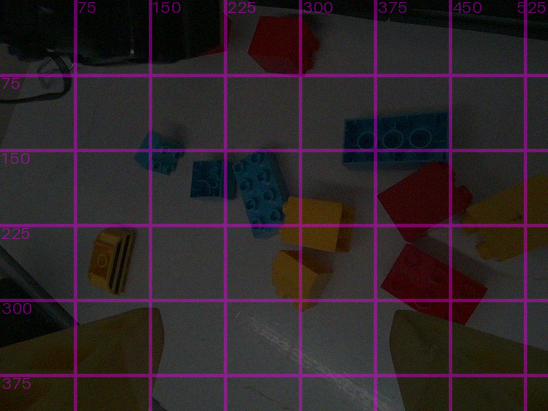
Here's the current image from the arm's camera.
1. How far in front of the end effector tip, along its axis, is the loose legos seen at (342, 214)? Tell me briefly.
Roughly 13.4 cm ahead of the tips.
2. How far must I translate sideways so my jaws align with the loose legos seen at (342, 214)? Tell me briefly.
4.5 cm to the right to line up with the loose legos seen at (342, 214).
